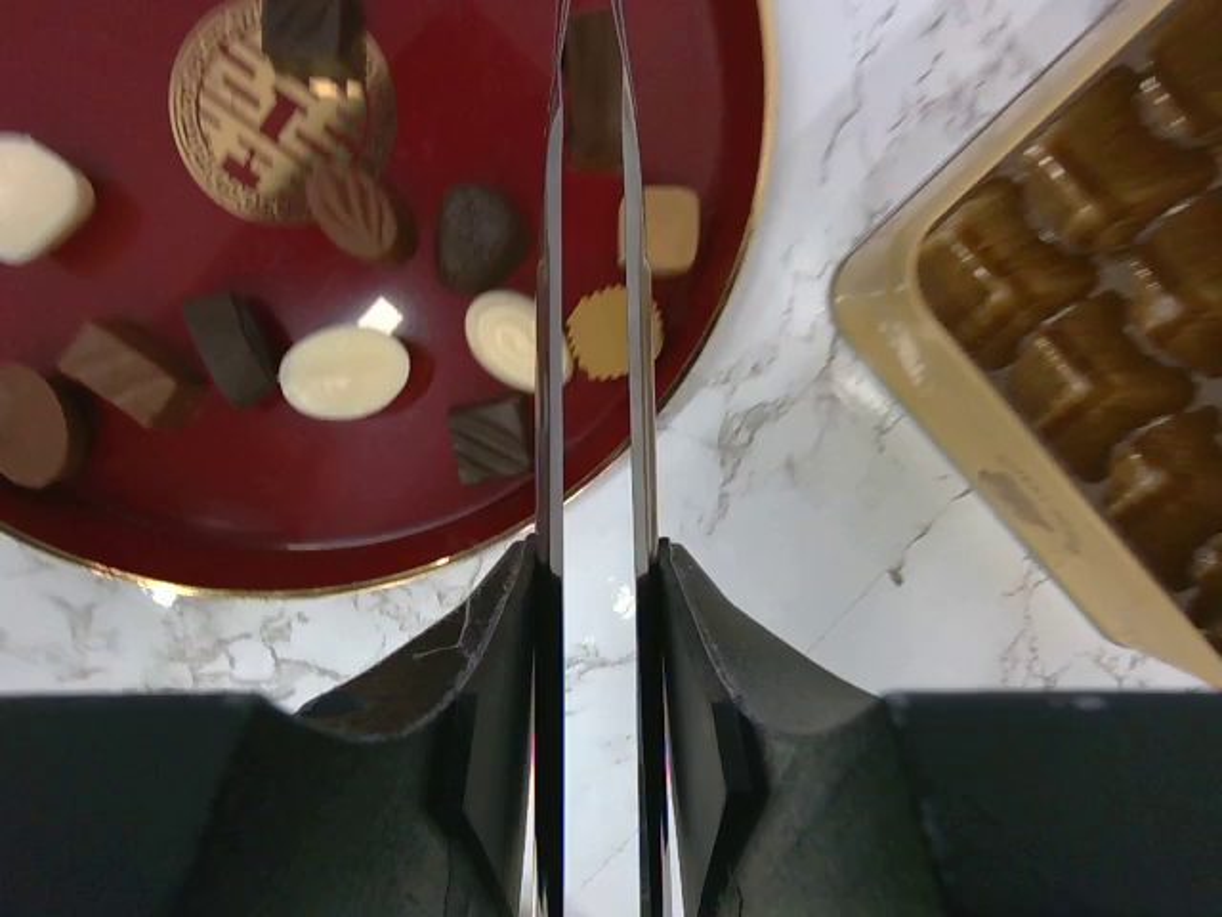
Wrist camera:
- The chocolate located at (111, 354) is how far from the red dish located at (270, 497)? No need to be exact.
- 0.06 metres
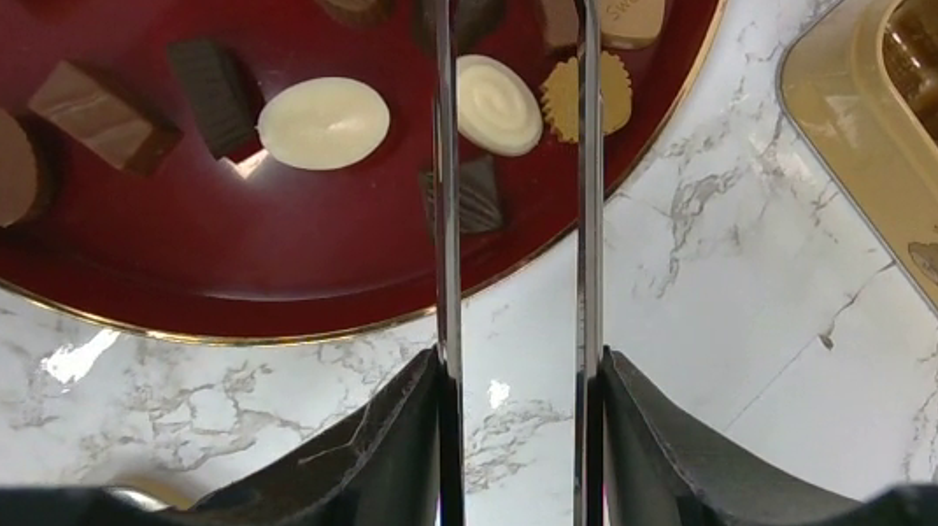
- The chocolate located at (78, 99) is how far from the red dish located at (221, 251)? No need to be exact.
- 0.06 metres
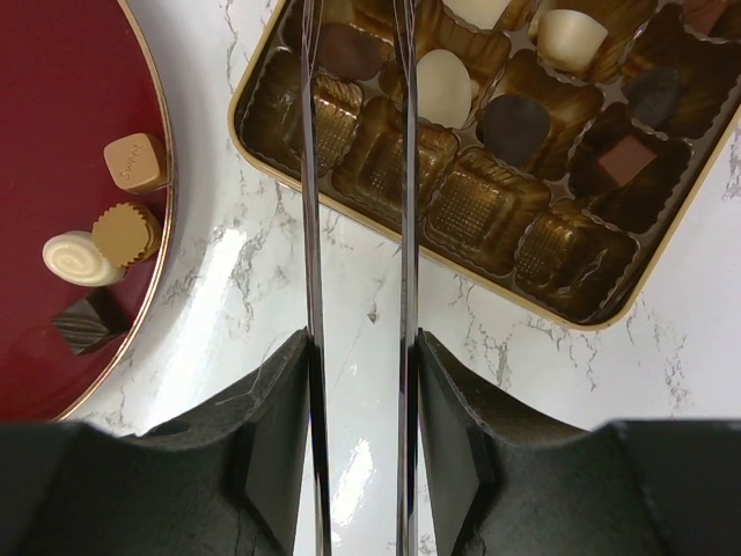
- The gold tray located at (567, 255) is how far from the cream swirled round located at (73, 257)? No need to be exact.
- 0.25 metres
